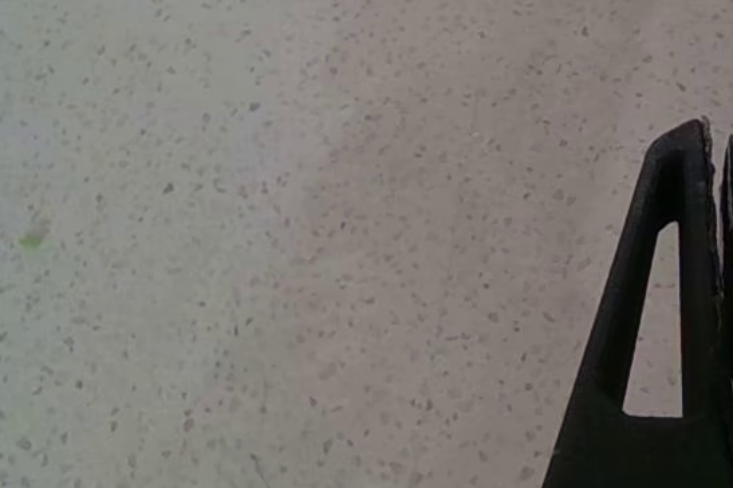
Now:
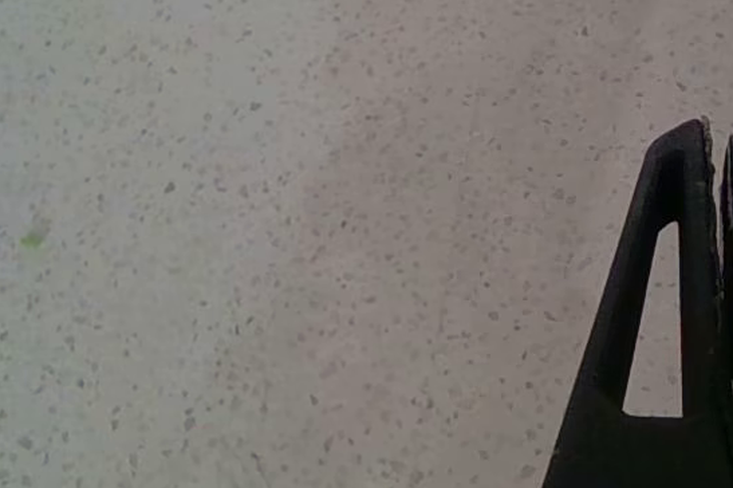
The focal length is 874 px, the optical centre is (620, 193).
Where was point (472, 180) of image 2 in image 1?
[471, 180]
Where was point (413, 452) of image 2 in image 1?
[412, 453]
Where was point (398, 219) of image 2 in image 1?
[397, 219]
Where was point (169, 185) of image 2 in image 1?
[168, 186]
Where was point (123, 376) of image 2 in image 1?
[122, 377]
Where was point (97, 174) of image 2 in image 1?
[95, 175]
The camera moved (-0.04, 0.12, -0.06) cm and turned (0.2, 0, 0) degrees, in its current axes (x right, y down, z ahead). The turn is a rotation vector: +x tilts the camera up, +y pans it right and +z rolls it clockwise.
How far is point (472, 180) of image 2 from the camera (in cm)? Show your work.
Same point in image 1: (471, 180)
Lens distortion: small
Corrected for the turn = (471, 180) rotated by (-0.2, 0, 0) degrees = (471, 183)
Disparity in y = 183 - 180 = 3 px, too small to triangulate
Depth by eye ~ 30.2 cm
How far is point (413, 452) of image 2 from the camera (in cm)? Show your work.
Same point in image 1: (412, 453)
Lens distortion: small
Corrected for the turn = (412, 453) rotated by (-0.2, 0, 0) degrees = (412, 456)
Disparity in y = 456 - 452 = 4 px, too small to triangulate
Depth by eye ~ 26.1 cm
